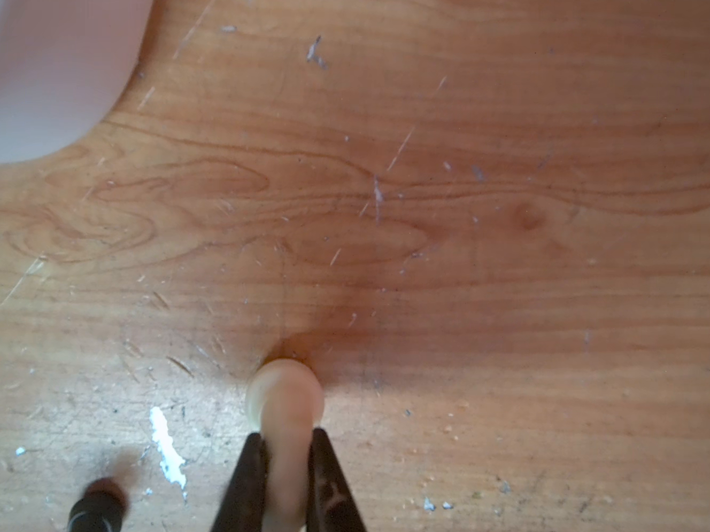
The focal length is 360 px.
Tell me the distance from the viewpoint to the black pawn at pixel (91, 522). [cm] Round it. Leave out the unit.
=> 10
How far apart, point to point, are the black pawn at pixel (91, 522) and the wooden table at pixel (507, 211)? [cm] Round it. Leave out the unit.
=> 16
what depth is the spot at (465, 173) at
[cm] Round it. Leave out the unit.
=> 12
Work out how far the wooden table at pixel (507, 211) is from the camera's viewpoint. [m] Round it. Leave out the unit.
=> 0.12
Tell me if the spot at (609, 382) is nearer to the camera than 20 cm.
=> yes
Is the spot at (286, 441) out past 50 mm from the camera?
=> yes
